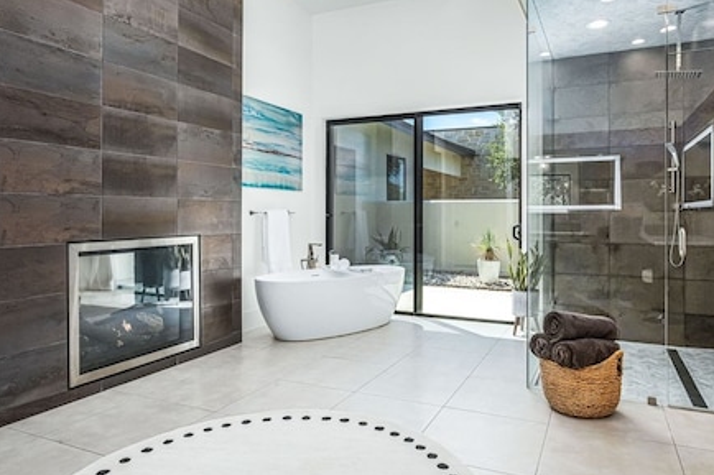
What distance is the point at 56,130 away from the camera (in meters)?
2.85

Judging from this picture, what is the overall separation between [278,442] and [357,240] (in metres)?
3.88

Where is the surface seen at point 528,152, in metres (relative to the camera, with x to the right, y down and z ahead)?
(1.18, -0.59, 3.19)

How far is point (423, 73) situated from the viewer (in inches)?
186

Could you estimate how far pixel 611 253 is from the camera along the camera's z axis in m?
3.58

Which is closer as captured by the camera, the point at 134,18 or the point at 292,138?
the point at 134,18

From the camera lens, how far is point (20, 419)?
2.78 metres

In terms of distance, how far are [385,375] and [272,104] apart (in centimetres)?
282

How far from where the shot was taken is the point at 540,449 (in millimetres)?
2154

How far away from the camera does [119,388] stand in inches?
126

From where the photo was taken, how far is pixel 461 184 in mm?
4703

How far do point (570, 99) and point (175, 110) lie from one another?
2.88 meters

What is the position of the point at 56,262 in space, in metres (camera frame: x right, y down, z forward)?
(-1.62, 0.12, 2.89)

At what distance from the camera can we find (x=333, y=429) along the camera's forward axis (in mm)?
1566

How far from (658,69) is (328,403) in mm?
3175

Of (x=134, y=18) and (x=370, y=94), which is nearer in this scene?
(x=134, y=18)

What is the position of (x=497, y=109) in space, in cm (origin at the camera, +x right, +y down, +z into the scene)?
(135, -123, 444)

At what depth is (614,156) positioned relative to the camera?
11.5 ft

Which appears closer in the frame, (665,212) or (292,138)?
(665,212)

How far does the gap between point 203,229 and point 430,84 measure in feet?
8.27

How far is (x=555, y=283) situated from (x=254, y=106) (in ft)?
9.89

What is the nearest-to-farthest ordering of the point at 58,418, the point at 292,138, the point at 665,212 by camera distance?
the point at 58,418 < the point at 665,212 < the point at 292,138

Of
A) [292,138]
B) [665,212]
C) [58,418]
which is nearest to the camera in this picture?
[58,418]
